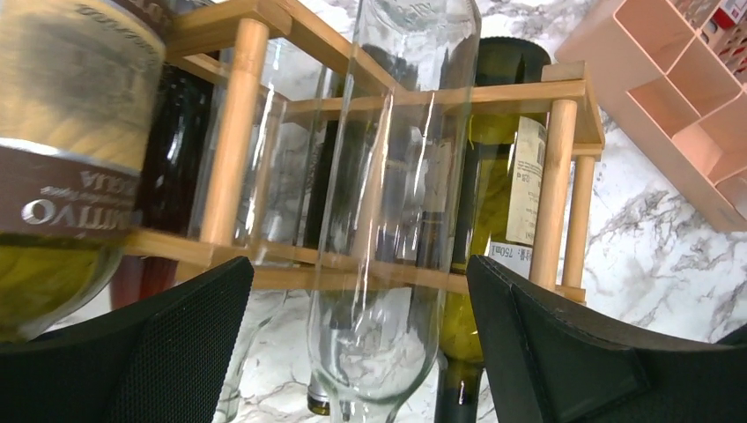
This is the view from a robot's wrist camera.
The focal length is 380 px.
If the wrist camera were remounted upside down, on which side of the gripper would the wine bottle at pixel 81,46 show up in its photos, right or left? right
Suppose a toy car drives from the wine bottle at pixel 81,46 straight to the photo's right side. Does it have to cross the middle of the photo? yes
